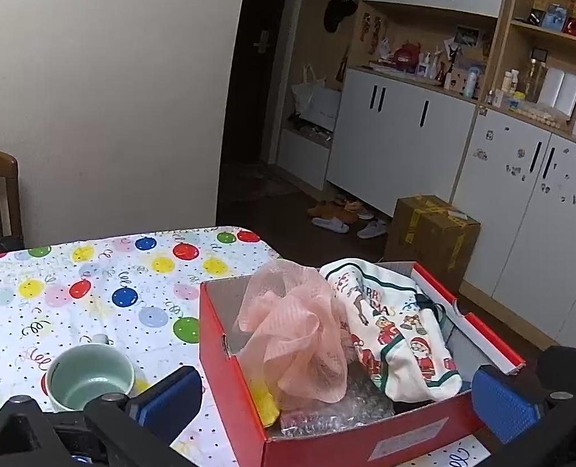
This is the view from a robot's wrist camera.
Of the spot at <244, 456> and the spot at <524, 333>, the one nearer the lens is the spot at <244, 456>.
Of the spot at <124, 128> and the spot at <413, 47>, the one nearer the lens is the spot at <124, 128>.
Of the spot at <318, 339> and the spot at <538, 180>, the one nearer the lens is the spot at <318, 339>.
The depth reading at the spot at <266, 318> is 0.3 m.
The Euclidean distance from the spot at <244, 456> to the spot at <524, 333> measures 1.8 m.
